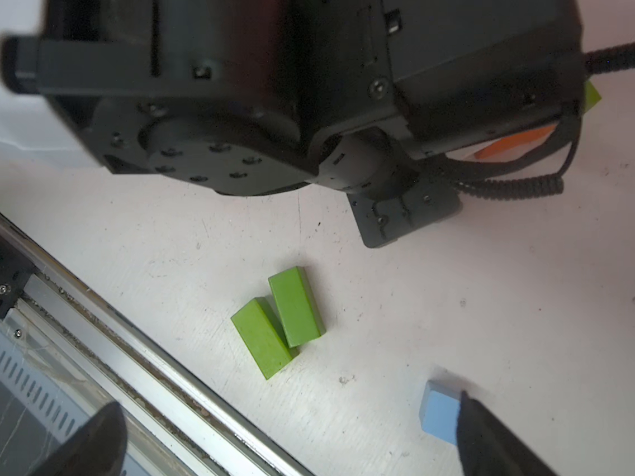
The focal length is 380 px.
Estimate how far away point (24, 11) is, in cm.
9.4
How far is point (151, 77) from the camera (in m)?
0.099
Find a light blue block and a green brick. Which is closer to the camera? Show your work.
Light blue block: pixel (441, 402), depth: about 29.3 cm
Green brick: pixel (292, 295), depth: about 33.5 cm
Comparison: 29.3 < 33.5
Closer to the camera: light blue block
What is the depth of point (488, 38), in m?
0.110
